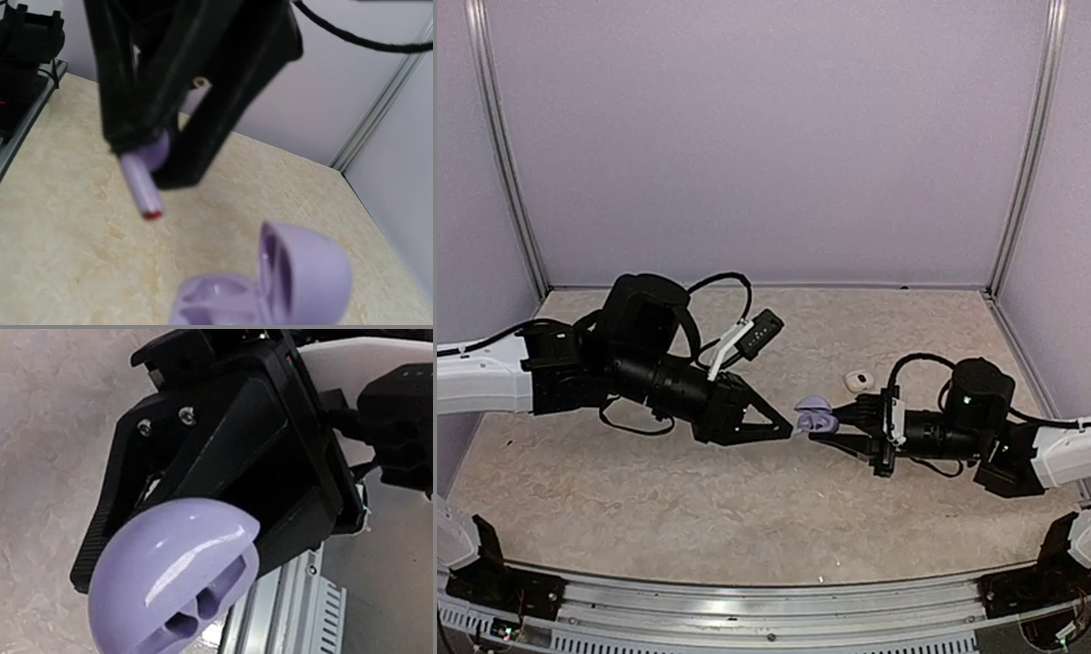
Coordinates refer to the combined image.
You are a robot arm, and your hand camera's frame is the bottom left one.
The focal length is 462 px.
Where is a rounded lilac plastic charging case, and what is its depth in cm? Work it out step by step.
Location: (171, 582)
Edge pixels: (95, 641), (237, 509)
Size in pixels = sqrt((237 - 95)^2 + (641 - 509)^2) = 194 px
Actual size ≈ 4.2 cm
Distance from the camera = focal length * actual size / size in pixels = 462 * 4.2 / 194 = 10.0 cm
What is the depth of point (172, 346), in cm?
15.1
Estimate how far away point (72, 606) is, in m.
0.322
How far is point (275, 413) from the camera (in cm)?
13.8
